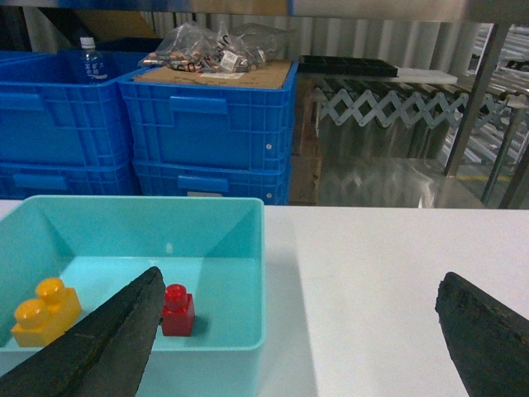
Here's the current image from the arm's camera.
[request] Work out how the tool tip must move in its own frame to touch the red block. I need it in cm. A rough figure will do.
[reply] left: 11, down: 20, forward: 17
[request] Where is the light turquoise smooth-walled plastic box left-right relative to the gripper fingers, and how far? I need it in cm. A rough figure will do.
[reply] left: 9
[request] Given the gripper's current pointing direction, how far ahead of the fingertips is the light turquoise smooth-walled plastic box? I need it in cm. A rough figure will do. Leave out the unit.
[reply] 29
